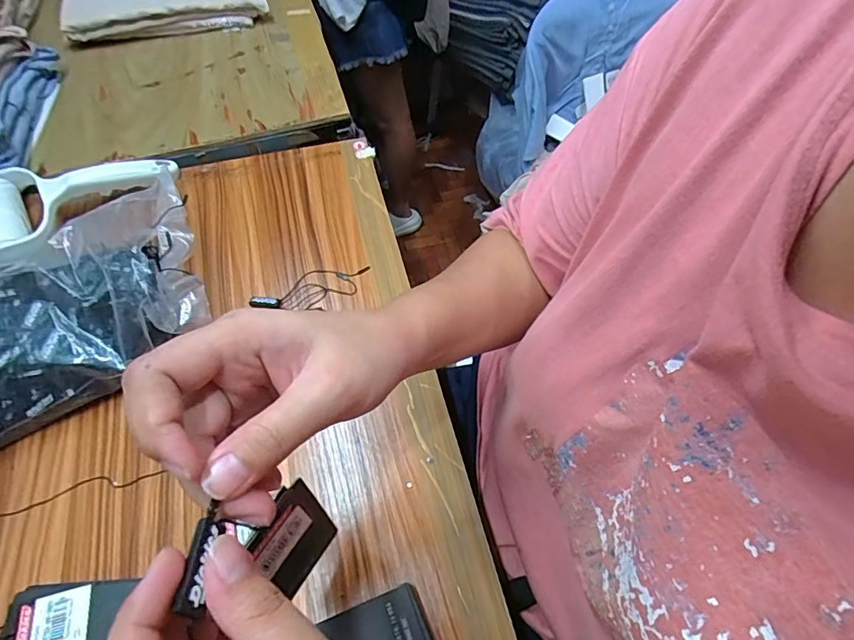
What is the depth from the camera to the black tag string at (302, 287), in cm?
46.8
